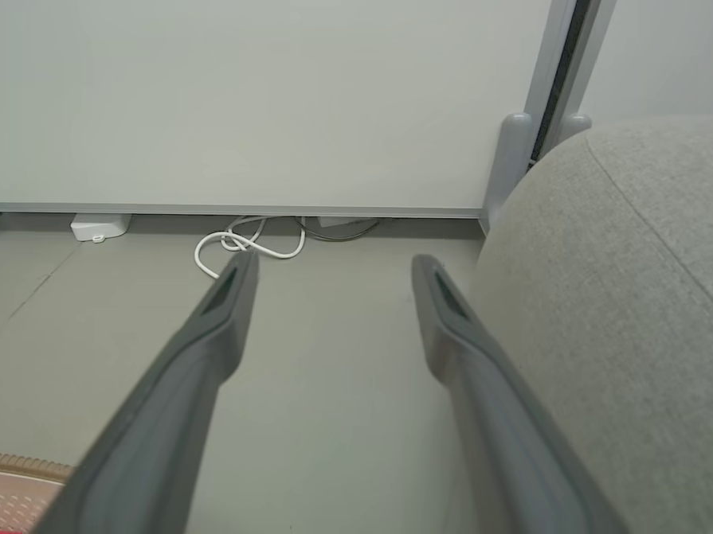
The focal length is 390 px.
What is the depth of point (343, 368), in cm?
50.9
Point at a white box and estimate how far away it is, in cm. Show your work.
Pixel: (100, 227)
Opposite edges: (71, 227), (127, 229)
Apparent size = √((127 - 71)² + (229 - 227)²) = 56 px
Physical size ≈ 9.8 cm
Depth = focal length · physical size / apparent size = 390 · 9.8 / 56 = 68.3 cm
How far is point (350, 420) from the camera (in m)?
0.45
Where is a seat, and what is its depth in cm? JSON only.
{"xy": [668, 279], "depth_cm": 15.9}
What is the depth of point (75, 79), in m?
0.54
